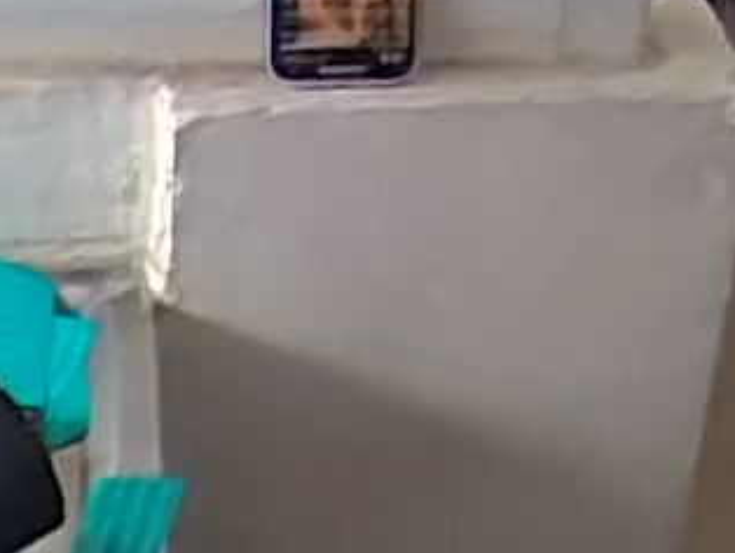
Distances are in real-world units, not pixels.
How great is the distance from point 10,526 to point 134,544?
7.7 centimetres

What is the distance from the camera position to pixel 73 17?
29.03 inches

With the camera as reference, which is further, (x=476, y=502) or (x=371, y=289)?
(x=476, y=502)

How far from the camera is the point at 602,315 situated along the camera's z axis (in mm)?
837

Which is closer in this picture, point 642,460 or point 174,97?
point 174,97

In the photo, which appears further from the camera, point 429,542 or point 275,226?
point 429,542

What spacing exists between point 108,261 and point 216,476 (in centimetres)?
13.4

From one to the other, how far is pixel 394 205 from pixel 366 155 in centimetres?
3.3

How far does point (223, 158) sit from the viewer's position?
29.43 inches

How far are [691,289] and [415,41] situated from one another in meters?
0.197

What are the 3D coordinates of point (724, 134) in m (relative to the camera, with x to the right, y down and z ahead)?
(0.170, -0.068, 0.777)

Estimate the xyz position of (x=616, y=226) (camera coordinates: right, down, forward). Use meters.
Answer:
(0.122, -0.025, 0.804)

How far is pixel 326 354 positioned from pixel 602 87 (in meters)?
0.194

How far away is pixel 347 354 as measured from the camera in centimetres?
83.1

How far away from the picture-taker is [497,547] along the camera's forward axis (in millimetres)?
914

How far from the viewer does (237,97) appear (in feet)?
2.443

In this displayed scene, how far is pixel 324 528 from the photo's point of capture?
2.922ft

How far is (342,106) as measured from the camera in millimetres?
750

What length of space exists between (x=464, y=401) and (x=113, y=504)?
0.238 metres

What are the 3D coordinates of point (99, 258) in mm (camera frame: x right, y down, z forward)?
(-134, -9, 808)

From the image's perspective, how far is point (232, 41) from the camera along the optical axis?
75.3 cm
